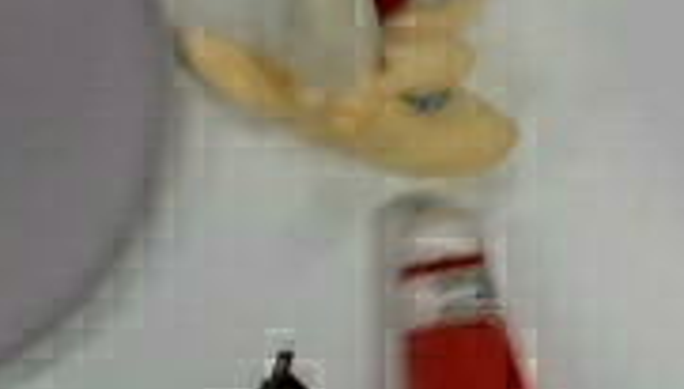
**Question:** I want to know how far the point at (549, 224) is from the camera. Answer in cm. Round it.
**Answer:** ~43 centimetres.

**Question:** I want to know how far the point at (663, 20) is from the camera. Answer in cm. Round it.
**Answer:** ~43 centimetres.

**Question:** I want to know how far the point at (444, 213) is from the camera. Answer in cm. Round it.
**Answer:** ~43 centimetres.

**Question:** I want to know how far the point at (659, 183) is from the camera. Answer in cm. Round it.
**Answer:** ~43 centimetres.

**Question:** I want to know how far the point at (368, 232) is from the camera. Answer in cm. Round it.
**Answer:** ~44 centimetres.

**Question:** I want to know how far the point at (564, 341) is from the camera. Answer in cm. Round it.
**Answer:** ~43 centimetres.

